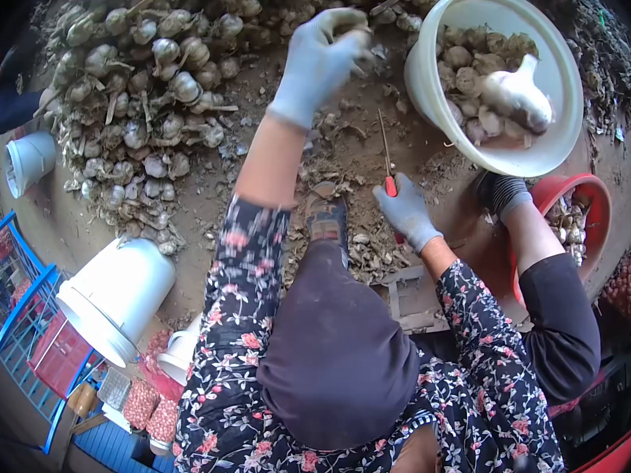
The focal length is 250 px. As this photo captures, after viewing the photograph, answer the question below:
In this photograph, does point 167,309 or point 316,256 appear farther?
point 167,309

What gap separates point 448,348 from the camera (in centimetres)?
37.7

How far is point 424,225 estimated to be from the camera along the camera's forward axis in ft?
1.110

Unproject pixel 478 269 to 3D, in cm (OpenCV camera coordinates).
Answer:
(44.3, 8.6, 56.0)

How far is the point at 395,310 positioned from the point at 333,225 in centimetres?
28.9

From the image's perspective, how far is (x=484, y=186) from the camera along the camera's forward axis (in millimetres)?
422

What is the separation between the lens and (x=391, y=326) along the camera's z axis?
19.8cm

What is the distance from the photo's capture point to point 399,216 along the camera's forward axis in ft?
1.163

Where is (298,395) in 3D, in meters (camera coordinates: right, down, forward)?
(-0.011, 0.103, 0.136)

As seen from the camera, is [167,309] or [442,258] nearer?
[442,258]

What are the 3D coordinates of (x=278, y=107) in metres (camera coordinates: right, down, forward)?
(-0.036, -0.123, 0.210)

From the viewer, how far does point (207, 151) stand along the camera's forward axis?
20.05 inches

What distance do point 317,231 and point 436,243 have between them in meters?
0.263

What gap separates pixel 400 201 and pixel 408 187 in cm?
3.2

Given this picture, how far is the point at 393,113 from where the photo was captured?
41.9cm

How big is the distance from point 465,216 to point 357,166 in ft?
0.929

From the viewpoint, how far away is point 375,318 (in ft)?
0.654

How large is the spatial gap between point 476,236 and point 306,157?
0.453 meters

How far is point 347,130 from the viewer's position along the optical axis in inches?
17.74

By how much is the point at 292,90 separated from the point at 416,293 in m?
0.627
